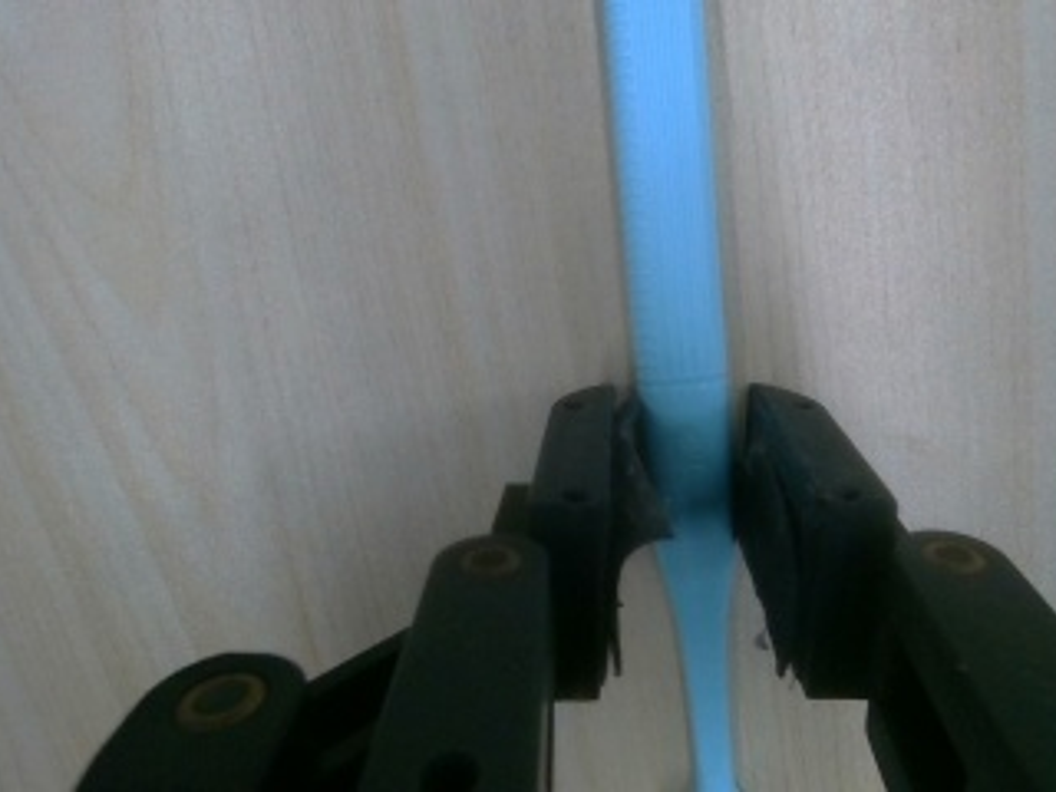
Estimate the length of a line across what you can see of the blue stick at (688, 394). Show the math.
Actual size ≈ 1.2 cm
Opposite edges: (638, 398), (731, 391)
Apparent size = √((731 - 638)² + (398 - 391)²) = 93 px
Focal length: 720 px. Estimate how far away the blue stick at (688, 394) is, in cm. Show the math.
Distance from the camera = focal length × actual size / apparent size = 720 × 1.2 / 93 = 9.3 cm
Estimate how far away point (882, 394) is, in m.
0.110
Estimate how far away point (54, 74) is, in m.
0.099
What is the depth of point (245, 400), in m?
0.112
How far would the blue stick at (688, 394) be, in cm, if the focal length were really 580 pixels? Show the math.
Distance from the camera = focal length × actual size / apparent size = 580 × 1.2 / 93 = 7.5 cm
